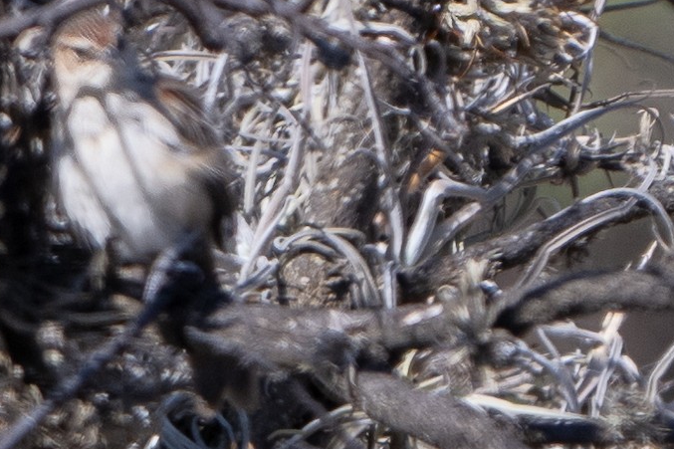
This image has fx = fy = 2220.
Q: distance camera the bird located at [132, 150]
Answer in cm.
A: 73.3
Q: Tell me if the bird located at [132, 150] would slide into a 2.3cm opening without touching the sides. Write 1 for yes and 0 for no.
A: 0
